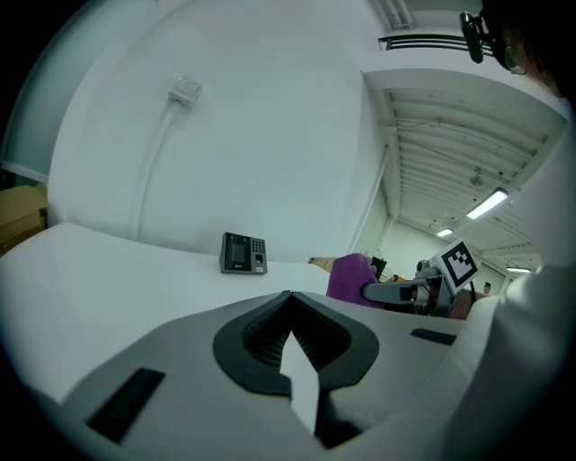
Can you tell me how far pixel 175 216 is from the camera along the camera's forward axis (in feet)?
1.296

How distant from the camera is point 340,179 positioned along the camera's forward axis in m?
1.029

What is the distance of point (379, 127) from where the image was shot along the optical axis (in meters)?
1.282

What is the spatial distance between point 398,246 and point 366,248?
7.513 feet

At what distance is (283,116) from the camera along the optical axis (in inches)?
20.23

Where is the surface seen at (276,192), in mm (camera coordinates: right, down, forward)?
(-62, -188, 658)

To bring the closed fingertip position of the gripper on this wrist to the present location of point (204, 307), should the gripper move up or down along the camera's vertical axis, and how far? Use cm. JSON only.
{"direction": "down", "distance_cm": 11.7}

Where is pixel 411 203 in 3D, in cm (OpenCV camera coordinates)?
(378.3, -83.8, 332.0)

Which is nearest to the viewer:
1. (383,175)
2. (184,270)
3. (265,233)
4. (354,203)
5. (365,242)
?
(184,270)

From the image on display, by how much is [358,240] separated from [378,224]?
1.727 metres

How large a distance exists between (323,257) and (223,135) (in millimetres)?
1229

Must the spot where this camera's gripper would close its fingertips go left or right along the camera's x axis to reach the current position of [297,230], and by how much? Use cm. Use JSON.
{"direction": "right", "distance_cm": 4.6}

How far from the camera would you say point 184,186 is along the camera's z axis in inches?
15.18

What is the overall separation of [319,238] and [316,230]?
11.2 cm

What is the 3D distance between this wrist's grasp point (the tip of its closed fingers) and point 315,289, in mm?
475

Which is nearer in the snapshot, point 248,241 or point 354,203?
point 248,241

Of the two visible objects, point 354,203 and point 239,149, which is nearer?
point 239,149

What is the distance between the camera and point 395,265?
4586 millimetres

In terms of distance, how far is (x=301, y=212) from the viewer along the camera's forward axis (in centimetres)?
84.2

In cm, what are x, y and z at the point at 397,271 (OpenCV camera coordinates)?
(434.8, 166.8, 450.2)

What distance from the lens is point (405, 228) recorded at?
15.077 feet

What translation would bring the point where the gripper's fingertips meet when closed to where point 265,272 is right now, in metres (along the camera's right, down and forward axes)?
(-0.091, 0.098, 0.359)

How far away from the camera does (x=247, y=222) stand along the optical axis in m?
0.613

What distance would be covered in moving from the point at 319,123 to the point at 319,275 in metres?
0.861

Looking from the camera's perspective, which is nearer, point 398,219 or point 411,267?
point 411,267

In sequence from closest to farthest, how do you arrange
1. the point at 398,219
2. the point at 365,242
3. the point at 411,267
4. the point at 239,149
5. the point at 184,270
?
1. the point at 184,270
2. the point at 239,149
3. the point at 365,242
4. the point at 411,267
5. the point at 398,219

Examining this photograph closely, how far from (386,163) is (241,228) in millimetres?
2746
